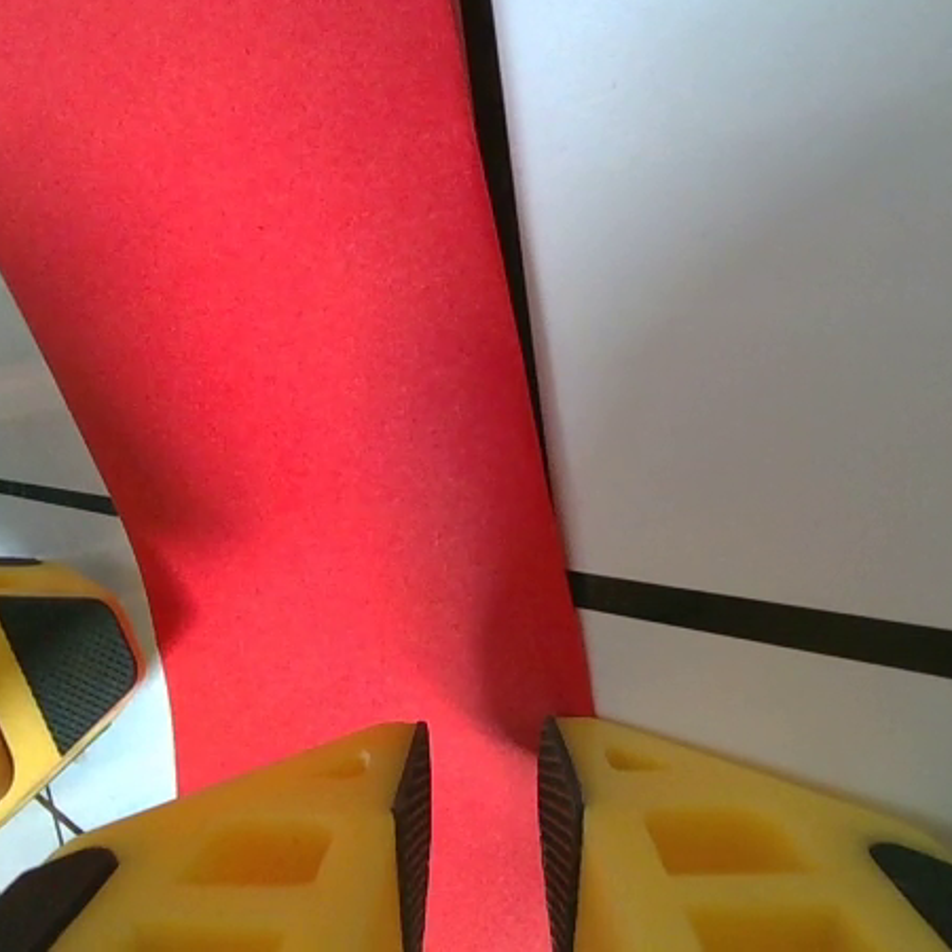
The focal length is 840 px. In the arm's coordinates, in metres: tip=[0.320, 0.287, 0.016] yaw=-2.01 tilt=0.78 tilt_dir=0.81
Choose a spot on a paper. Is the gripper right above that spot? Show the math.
Paper: at (282, 318)
Spot straight below the gripper: (519, 742)
Offset right in the picture ≈ -0.036 m
Offset up in the picture ≈ 0.047 m
Picture right, in the arm's axes = (cos(yaw), sin(yaw)) = (cos(-2.01), sin(-2.01)) = (-0.425, -0.905)
Picture up, in the arm's axes = (-sin(yaw), cos(yaw)) = (0.905, -0.425)
Move = offset right × picture right + offset up × picture up = -0.036 × (-0.425, -0.905) + 0.047 × (0.905, -0.425) = (0.058, 0.013) m
New position = tip + move = (0.320, 0.287) + (0.058, 0.013) = (0.378, 0.300) m
Length of the move = √(0.058² + 0.013²) = 0.059 m
Lined up (within 0.02 m)? 0.059 ≥ 0.02, so no
